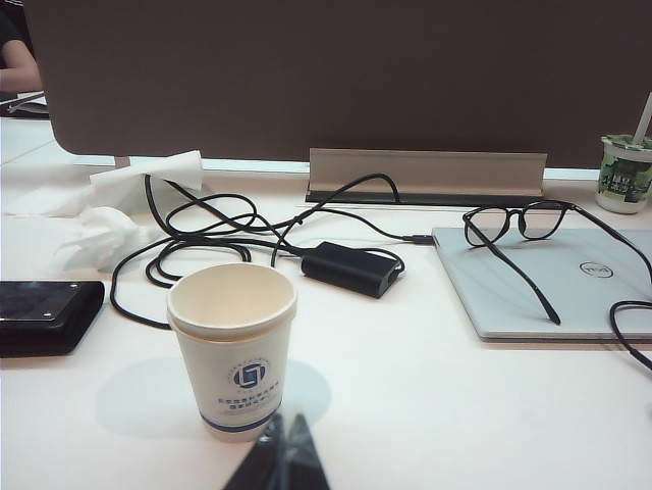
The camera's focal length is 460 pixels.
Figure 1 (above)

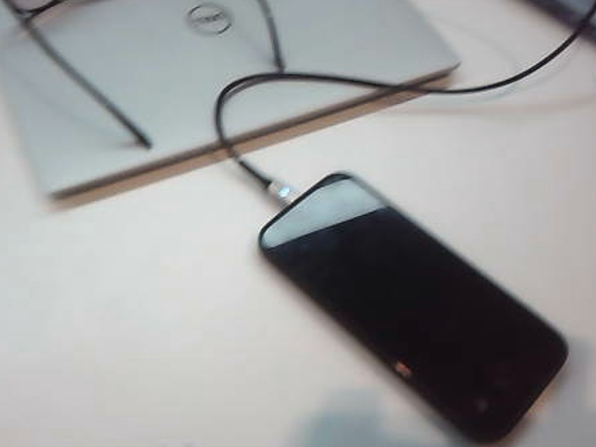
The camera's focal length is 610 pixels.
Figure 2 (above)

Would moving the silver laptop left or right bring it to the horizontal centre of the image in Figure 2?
right
